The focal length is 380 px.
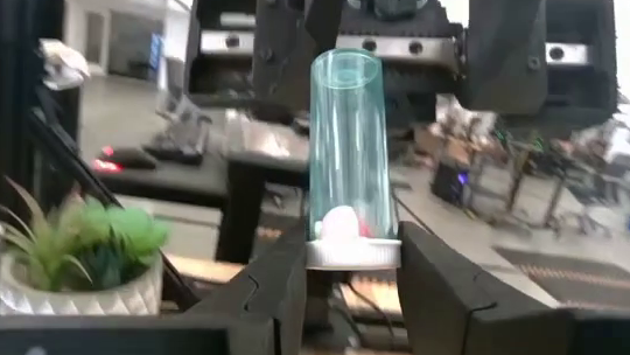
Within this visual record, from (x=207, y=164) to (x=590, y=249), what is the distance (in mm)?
4541

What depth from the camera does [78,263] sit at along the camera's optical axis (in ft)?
0.938

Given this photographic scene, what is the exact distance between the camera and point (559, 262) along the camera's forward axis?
3478mm

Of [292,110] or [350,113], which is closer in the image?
[350,113]

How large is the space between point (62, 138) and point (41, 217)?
125 mm

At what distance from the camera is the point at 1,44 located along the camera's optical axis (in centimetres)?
35.6

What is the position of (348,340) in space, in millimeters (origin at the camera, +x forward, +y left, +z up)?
(491, -43, -212)

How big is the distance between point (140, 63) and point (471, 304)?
4.930 m

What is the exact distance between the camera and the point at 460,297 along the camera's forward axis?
0.065m

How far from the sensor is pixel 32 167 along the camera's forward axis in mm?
391

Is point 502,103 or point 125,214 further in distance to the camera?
point 125,214

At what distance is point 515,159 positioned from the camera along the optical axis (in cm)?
449.6

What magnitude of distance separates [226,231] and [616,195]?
5.371 meters

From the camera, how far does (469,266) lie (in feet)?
0.252

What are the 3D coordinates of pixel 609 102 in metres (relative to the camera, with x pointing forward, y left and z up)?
(0.167, -0.131, 0.033)

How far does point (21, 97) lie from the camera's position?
37.1 cm

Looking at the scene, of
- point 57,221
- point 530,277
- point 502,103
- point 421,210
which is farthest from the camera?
point 421,210

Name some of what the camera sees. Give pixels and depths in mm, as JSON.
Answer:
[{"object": "pale green medicine bottle", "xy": [348, 150], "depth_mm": 106}]
